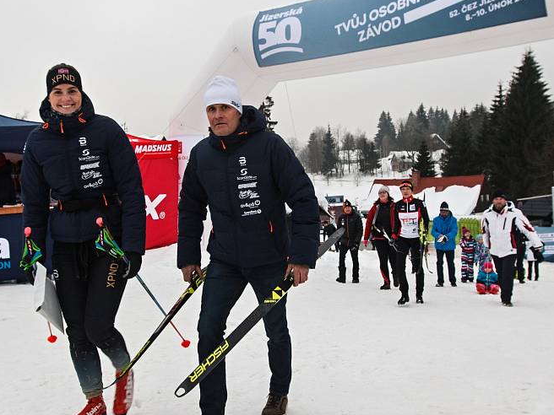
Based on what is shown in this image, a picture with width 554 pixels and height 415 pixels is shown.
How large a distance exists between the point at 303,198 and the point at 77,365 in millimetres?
1586

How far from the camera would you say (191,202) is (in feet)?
10.2

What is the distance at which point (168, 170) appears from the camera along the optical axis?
12.5 meters

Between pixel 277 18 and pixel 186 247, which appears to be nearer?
pixel 186 247

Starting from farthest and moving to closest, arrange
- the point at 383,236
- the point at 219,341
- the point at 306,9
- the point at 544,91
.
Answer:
1. the point at 544,91
2. the point at 306,9
3. the point at 383,236
4. the point at 219,341

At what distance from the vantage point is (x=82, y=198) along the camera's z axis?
2911mm

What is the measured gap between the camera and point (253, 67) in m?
12.5

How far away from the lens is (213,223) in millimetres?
3036

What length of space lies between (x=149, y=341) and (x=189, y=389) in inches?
17.9

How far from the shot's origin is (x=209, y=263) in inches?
121

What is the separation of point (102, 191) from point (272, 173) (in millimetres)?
942

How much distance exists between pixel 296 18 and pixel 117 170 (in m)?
9.47

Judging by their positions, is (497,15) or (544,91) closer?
(497,15)

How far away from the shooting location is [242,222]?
2906 mm

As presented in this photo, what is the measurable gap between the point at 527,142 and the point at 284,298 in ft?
161

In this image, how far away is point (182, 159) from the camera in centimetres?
1271

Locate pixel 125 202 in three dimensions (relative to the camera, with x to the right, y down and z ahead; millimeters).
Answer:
(-842, -30, 2970)

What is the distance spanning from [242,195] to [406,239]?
5.89m

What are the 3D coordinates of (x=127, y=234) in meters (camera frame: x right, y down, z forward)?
(-0.82, 0.15, 2.93)

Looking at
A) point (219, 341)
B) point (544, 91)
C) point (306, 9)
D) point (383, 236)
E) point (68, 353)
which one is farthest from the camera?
point (544, 91)

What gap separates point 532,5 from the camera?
31.6ft

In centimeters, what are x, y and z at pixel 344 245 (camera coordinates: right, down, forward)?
(137, 78, 1094)

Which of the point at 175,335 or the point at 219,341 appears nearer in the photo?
the point at 219,341
